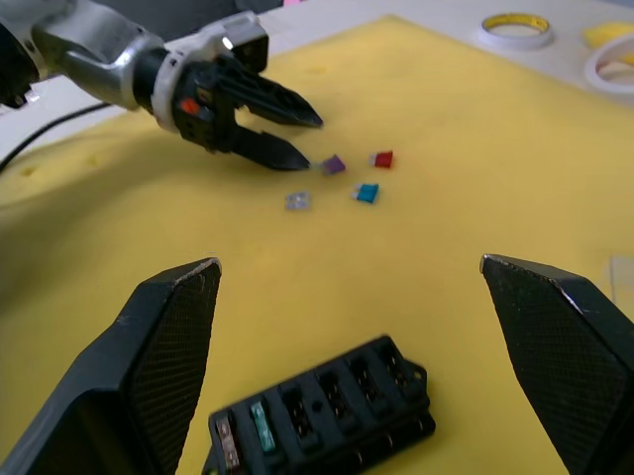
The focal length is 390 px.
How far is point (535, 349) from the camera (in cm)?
8.0
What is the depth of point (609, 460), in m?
0.06
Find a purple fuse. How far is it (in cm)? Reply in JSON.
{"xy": [333, 165], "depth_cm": 30.0}
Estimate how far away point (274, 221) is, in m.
0.27
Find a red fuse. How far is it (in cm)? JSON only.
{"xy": [381, 158], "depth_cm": 29.5}
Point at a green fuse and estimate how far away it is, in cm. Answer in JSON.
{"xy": [264, 434], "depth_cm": 14.9}
